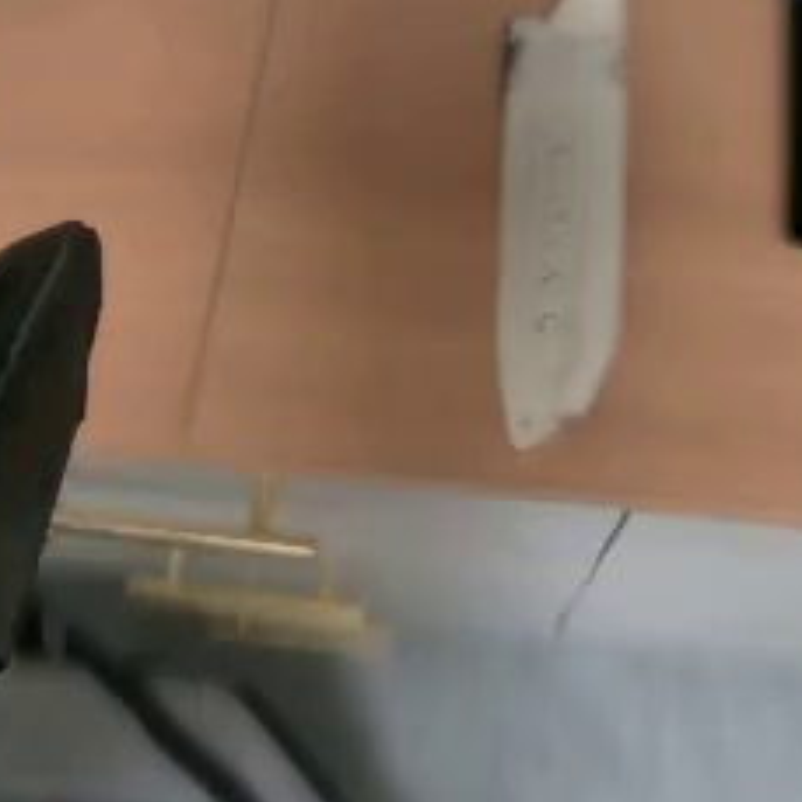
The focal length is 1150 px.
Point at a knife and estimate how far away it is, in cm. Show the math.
Location: (558, 183)
Edge pixels: (501, 110), (624, 113)
Span in pixels = √((624 - 501)² + (113 - 110)²) = 123 px
Physical span ≈ 4.3 cm
Depth = focal length × physical span / span in pixels = 1150 × 4.3 / 123 = 40.2 cm
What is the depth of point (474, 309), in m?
0.396
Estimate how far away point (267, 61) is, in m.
0.414
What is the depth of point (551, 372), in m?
0.372
